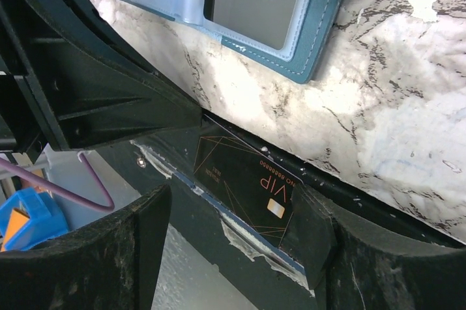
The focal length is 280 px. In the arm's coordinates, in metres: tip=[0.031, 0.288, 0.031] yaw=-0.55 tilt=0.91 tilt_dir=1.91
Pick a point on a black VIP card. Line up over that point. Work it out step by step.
Black VIP card: pixel (248, 182)
Where the gripper would land: (263, 176)
Offset right in the image ≈ -0.013 m
Offset up in the image ≈ -0.008 m
Image right, in the arm's axes = (cos(yaw), sin(yaw)) = (cos(-0.55), sin(-0.55)) = (0.853, -0.523)
Image up, in the arm's axes = (-sin(yaw), cos(yaw)) = (0.523, 0.853)
Move = offset right × image right + offset up × image up = -0.013 × (0.853, -0.523) + (-0.008) × (0.523, 0.853) = (-0.015, 0.000) m
Goal = tip + move = (0.031, 0.288) + (-0.015, 0.000) = (0.016, 0.288) m
Length of the move = √((-0.015)² + 0.000²) = 0.015 m
Already lined up (within 0.02 m)? 0.015 < 0.02, so yes
